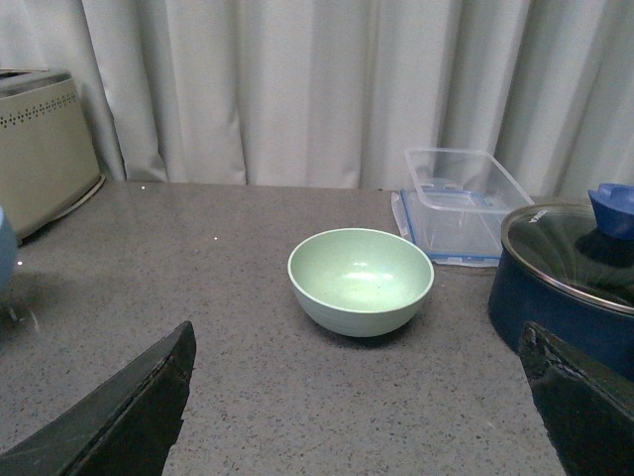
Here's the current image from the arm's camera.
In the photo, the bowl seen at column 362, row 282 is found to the right of the gripper.
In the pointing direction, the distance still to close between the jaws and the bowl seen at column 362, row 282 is 10.6 inches.
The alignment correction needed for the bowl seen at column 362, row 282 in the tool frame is 1.5 inches to the right and 7.0 inches down.
